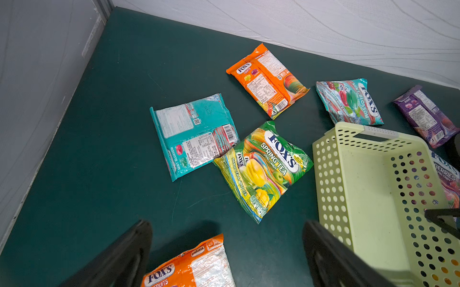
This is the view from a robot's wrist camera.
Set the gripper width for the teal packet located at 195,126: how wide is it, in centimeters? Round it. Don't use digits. fifteen centimetres
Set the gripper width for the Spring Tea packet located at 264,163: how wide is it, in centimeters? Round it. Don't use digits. fifteen centimetres
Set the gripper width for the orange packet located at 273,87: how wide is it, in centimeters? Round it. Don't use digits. sixteen centimetres
